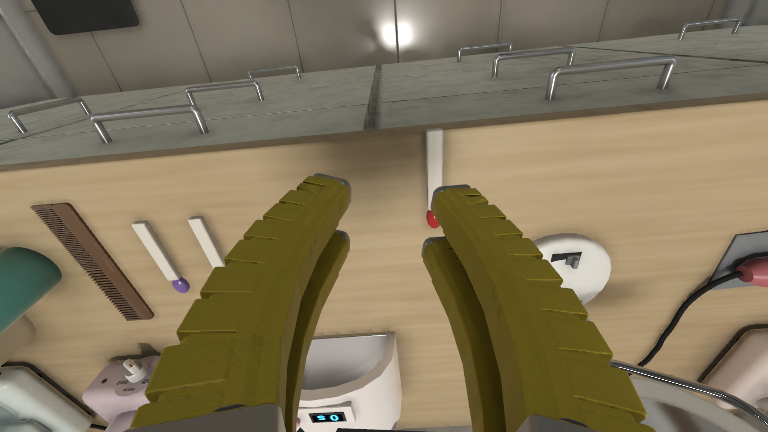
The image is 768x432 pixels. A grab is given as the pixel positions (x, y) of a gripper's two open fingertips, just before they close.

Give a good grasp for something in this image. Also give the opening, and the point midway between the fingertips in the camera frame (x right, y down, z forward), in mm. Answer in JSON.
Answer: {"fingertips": [[150, 259], [180, 257]], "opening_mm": 35, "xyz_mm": [-247, 48, 333]}

